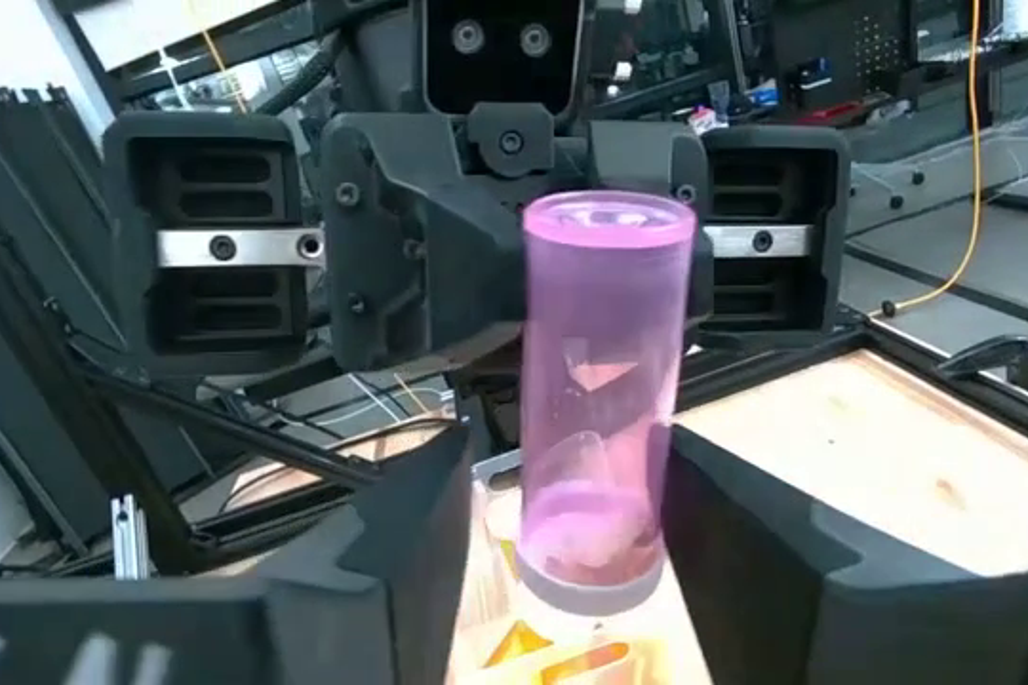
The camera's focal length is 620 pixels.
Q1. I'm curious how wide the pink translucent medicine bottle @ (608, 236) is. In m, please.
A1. 0.022m

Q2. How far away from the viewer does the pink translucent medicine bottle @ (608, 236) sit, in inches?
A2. 3.2in

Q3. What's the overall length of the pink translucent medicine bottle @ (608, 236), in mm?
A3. 65mm

